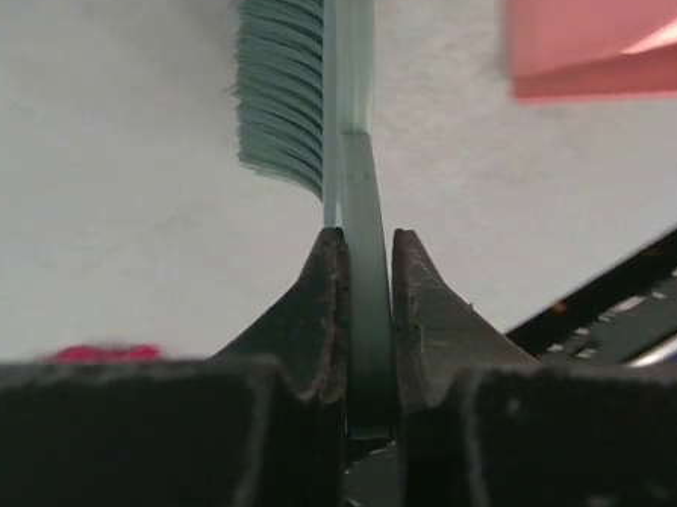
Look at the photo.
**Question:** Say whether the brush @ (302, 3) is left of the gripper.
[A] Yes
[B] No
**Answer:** A

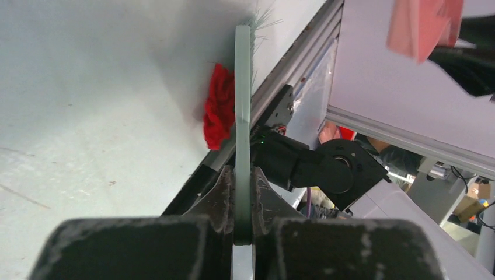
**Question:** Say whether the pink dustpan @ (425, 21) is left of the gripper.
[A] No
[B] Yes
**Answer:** A

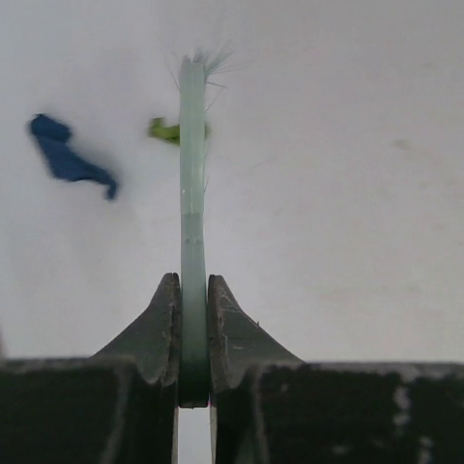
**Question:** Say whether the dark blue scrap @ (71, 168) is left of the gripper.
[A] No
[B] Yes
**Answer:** B

